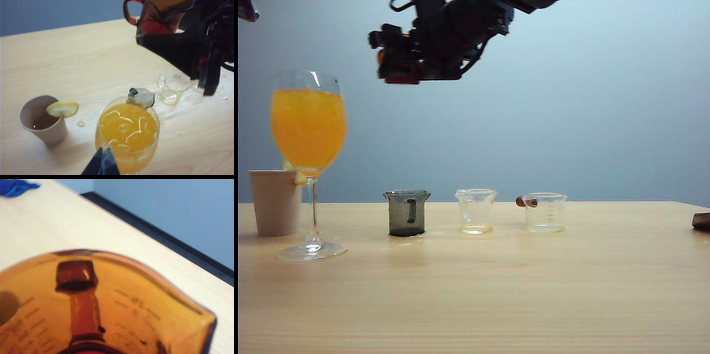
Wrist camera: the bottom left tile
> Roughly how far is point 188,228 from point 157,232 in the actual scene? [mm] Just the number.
313
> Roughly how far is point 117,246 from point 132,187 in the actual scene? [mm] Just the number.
1644
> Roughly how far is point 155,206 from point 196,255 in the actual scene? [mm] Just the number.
500
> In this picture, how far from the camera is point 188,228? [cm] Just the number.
184.3
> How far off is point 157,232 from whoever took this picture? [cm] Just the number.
209.7
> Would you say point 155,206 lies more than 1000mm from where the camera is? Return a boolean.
true
